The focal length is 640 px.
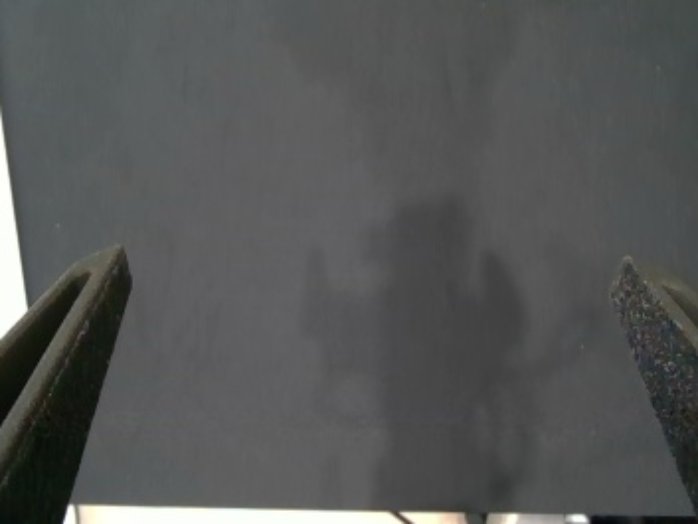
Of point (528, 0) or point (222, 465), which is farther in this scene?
point (222, 465)

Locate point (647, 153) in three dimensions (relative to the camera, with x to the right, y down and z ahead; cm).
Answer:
(16.8, -6.1, 37.2)

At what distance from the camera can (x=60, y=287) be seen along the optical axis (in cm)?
11.0

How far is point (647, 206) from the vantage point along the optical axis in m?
0.375

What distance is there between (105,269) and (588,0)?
343mm

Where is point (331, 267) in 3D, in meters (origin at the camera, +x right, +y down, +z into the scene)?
(-0.012, 0.004, 0.399)

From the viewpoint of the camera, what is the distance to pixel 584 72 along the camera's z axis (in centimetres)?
37.1

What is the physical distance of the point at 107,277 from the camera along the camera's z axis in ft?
0.364

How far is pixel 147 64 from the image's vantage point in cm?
39.7

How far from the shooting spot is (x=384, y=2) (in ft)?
1.245

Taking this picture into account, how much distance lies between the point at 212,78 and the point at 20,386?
1.092ft

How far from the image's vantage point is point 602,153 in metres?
0.375

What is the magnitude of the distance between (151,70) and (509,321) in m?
0.268

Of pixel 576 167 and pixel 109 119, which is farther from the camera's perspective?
pixel 109 119

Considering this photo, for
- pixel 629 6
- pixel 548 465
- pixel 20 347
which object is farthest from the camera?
pixel 548 465

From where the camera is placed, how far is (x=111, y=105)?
1.320ft

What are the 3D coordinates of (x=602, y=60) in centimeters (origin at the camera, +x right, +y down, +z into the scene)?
(14.1, -11.2, 37.0)

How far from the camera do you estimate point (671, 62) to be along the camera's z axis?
36.6cm

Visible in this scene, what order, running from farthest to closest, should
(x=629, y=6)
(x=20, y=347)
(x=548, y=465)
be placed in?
(x=548, y=465)
(x=629, y=6)
(x=20, y=347)

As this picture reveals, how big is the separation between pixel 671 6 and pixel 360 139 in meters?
0.183

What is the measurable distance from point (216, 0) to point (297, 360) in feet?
0.741

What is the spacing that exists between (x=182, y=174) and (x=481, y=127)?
184mm

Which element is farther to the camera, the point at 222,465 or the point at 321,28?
the point at 222,465
